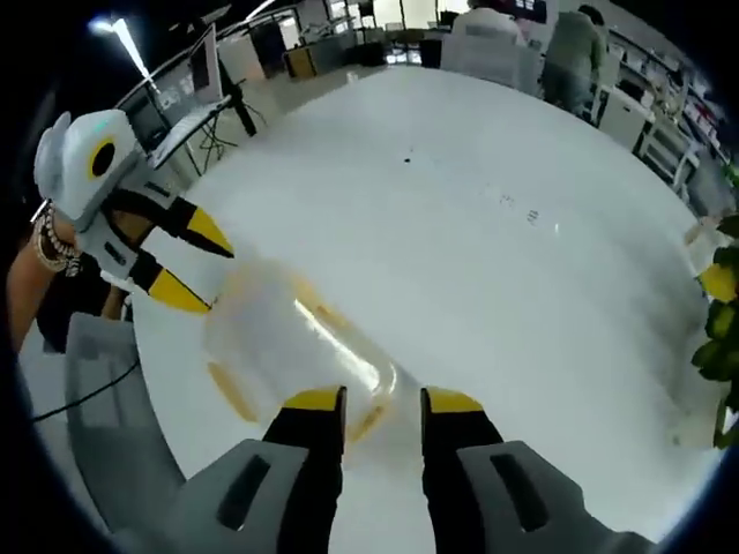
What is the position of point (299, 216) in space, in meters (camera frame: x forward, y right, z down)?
(0.343, -0.116, -0.096)

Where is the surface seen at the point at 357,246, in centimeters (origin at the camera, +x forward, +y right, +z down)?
(29.9, -2.5, -4.3)

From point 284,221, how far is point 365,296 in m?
0.18

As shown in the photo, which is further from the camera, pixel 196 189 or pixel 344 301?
pixel 196 189

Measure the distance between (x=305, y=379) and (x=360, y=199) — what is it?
0.822ft

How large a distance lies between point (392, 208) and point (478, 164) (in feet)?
0.58

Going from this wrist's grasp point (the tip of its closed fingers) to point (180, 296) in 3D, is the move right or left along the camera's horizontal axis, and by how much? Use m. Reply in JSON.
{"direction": "left", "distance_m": 0.145}

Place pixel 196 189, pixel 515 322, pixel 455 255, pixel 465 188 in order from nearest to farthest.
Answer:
pixel 515 322
pixel 455 255
pixel 465 188
pixel 196 189

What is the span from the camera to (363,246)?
29.8 centimetres

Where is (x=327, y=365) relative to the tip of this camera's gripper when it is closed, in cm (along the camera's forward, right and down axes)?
(10.8, -6.3, 3.0)

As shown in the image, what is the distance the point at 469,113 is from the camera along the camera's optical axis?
17.59 inches

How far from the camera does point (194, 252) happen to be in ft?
1.17

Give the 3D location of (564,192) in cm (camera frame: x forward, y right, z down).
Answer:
(30.0, 31.0, -14.8)

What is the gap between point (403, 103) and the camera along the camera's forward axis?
505 millimetres

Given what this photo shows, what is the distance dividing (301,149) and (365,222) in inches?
11.01

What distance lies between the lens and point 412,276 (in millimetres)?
269

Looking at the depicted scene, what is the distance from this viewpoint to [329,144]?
0.43 m

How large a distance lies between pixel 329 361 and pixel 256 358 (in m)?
0.09

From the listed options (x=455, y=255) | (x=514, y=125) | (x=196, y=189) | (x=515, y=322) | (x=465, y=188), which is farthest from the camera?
(x=196, y=189)

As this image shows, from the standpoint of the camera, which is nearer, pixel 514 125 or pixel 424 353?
pixel 424 353

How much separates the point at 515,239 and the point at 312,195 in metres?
0.30

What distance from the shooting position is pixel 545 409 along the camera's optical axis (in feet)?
0.58

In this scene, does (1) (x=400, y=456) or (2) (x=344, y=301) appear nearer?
(1) (x=400, y=456)

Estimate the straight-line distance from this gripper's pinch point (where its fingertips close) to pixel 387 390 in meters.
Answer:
0.10

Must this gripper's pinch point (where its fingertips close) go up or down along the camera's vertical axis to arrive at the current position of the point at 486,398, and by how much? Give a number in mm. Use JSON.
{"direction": "down", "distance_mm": 56}

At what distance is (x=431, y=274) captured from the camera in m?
0.27

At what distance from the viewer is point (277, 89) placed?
10.444 feet
